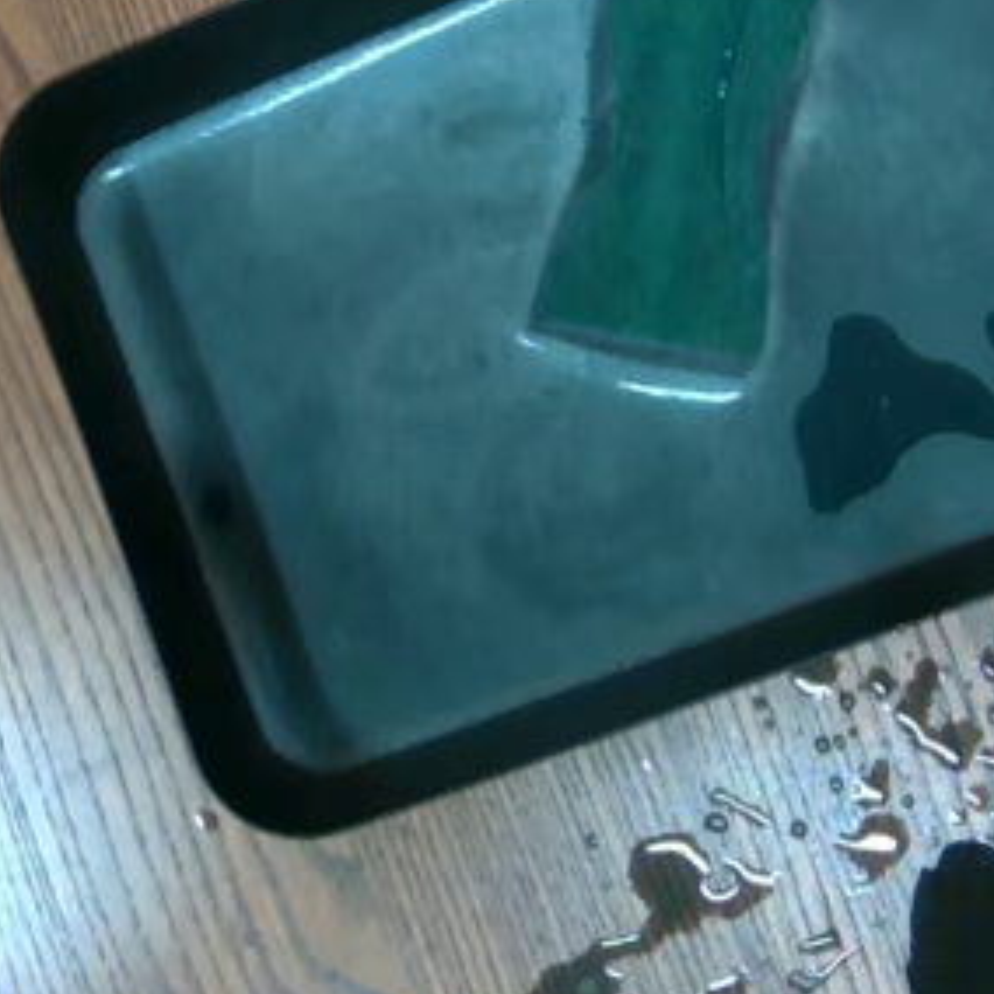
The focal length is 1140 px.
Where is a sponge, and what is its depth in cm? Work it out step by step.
Pixel: (652, 295)
Edges: (591, 133), (775, 172)
Span in pixels = √((775 - 591)² + (172 - 133)²) = 188 px
True span ≈ 4.4 cm
Depth = focal length × true span / span in pixels = 1140 × 4.4 / 188 = 26.7 cm
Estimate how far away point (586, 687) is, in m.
0.28
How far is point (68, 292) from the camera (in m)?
0.28
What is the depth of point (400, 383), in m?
0.29
